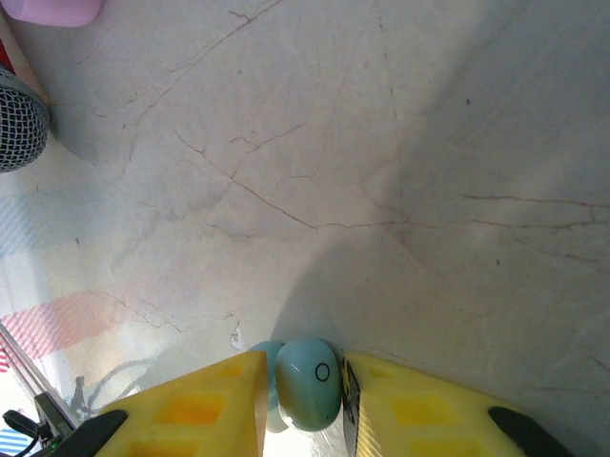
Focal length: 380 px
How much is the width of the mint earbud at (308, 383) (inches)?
The width of the mint earbud at (308, 383) is 0.6 in.
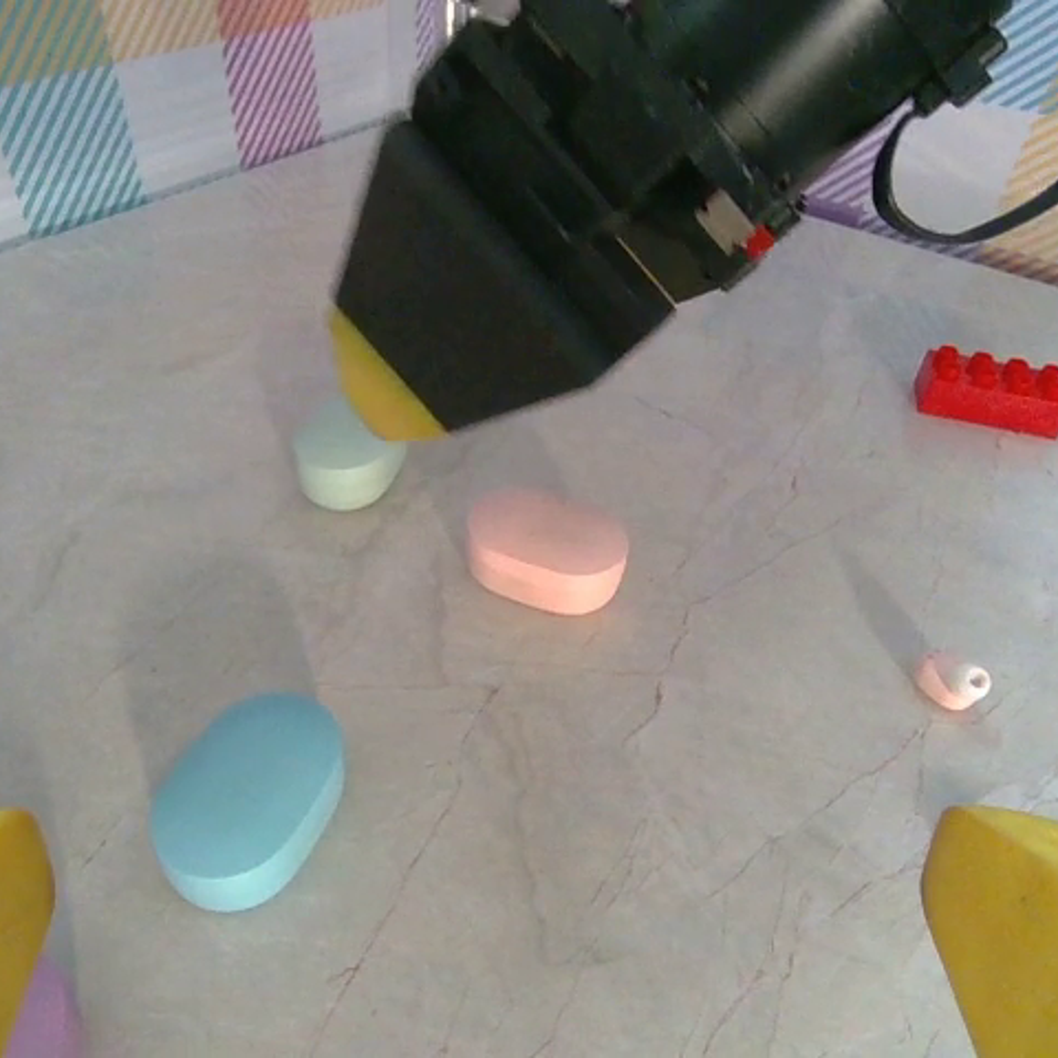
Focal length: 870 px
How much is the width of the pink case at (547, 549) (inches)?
The width of the pink case at (547, 549) is 2.3 in.
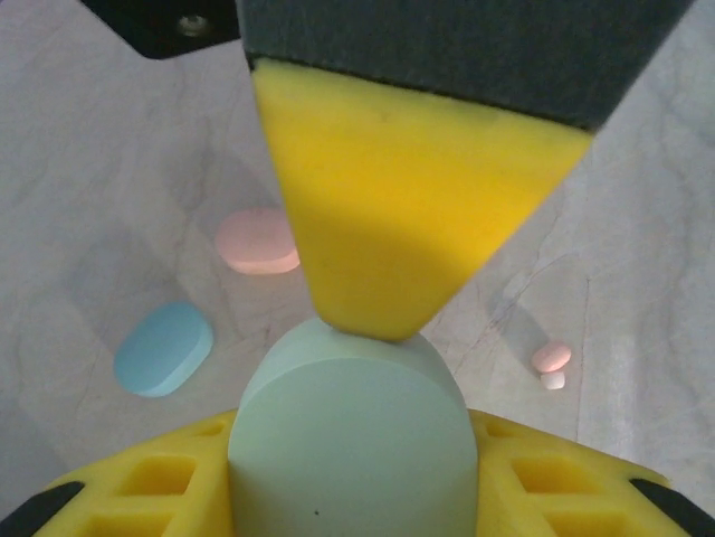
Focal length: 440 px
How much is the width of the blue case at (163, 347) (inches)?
The width of the blue case at (163, 347) is 2.3 in.
